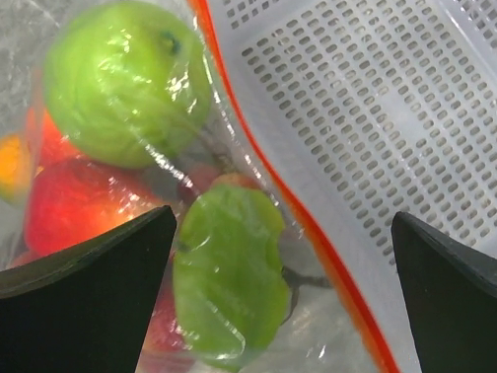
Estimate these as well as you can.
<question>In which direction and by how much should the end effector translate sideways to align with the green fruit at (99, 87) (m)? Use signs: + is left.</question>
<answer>+0.085</answer>
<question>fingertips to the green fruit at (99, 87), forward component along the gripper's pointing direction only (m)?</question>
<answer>0.060</answer>
